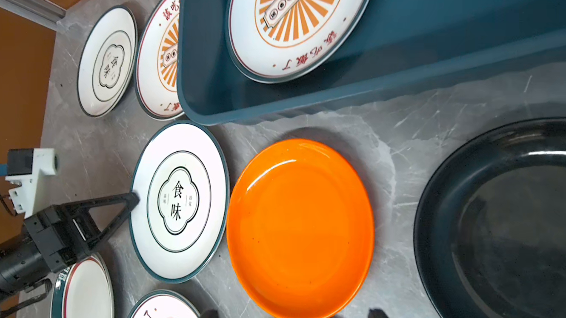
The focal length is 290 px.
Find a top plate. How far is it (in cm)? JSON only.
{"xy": [110, 50], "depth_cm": 49.8}
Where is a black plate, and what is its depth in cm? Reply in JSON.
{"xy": [563, 214], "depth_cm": 17.5}
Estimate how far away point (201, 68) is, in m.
0.296
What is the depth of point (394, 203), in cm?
23.2
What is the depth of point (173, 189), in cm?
37.5
